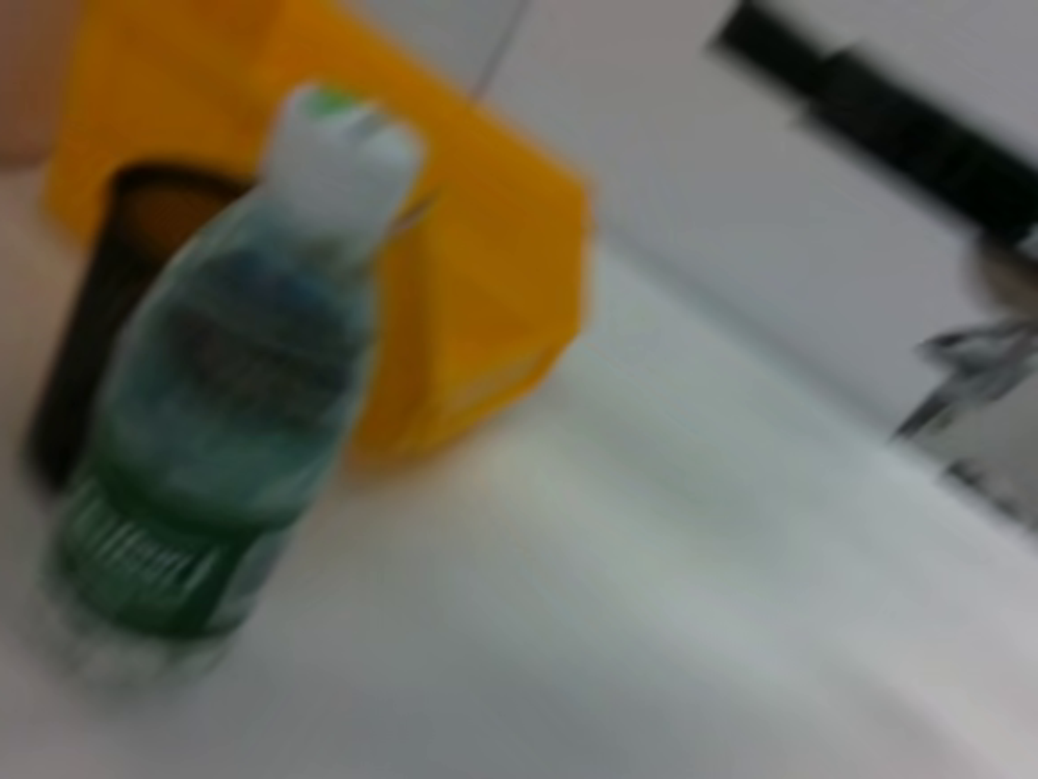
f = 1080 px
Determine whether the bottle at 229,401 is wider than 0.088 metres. no
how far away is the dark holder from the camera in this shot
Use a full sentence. The image puts the dark holder at a depth of 0.350 metres.
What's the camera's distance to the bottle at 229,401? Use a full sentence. Along the camera's viewing axis, the bottle at 229,401 is 0.252 metres out.
